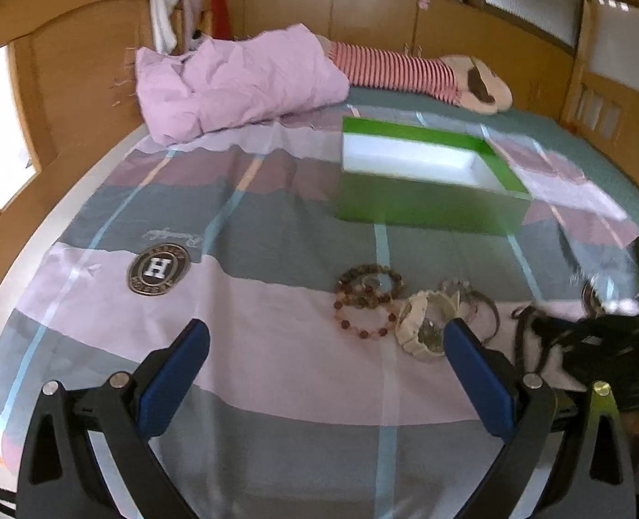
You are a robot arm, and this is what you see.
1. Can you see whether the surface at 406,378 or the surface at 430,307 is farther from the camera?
The surface at 430,307
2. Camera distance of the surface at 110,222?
About 335 mm
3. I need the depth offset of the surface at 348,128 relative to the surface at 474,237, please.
About 103 mm
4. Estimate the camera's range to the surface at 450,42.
About 923 mm
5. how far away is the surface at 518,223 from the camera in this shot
About 337 mm
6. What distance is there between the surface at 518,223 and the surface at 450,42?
About 1153 mm
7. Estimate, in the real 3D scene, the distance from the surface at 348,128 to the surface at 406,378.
About 404 mm
